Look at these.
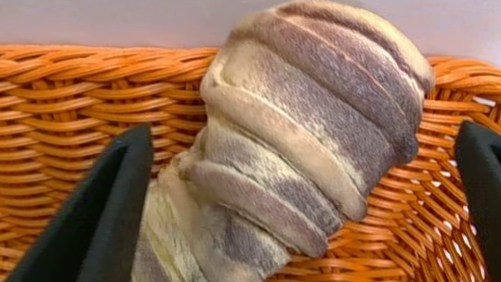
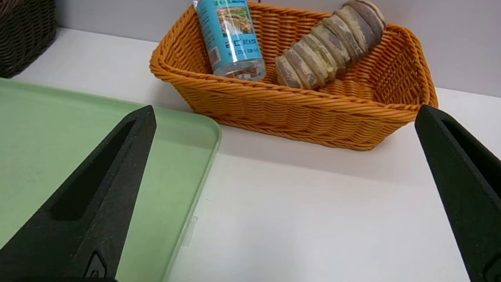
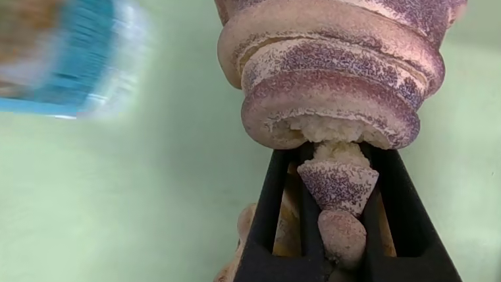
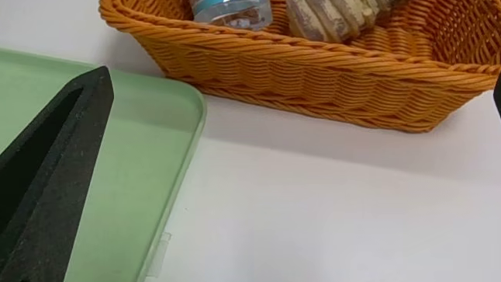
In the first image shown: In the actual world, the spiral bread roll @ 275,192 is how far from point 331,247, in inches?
around 3.4 inches
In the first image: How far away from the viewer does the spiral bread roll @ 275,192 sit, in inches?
around 5.5 inches
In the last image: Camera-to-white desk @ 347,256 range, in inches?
around 12.7 inches
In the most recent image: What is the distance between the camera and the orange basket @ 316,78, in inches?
around 13.7 inches
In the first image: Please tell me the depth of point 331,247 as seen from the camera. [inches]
around 8.5 inches
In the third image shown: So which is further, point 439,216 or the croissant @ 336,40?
point 439,216
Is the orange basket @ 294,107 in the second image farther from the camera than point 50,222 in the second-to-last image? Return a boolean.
true
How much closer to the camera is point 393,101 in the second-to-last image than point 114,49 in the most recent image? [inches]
14.1 inches
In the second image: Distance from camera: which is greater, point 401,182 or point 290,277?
point 401,182
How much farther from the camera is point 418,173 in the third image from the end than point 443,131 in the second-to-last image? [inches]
8.5 inches
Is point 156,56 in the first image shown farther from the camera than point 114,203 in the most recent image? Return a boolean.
false
